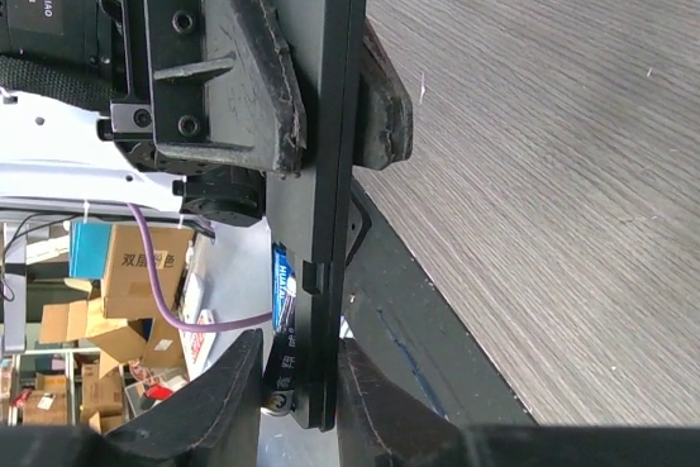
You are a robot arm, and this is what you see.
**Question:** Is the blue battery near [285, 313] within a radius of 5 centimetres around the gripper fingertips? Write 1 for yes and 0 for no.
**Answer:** 1

